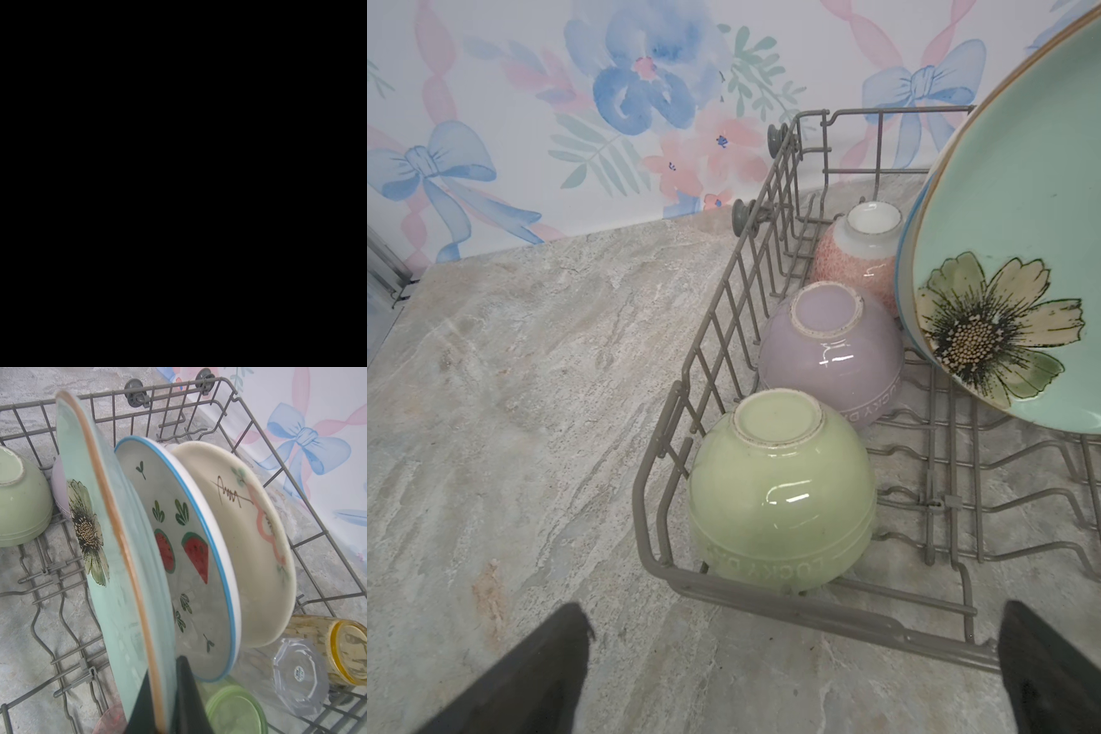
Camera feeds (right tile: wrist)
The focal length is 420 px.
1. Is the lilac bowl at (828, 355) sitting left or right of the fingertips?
right
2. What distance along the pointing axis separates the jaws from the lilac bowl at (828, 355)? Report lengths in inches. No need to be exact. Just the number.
8
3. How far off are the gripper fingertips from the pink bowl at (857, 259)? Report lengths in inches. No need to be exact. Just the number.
11
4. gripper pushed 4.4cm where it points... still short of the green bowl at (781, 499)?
yes
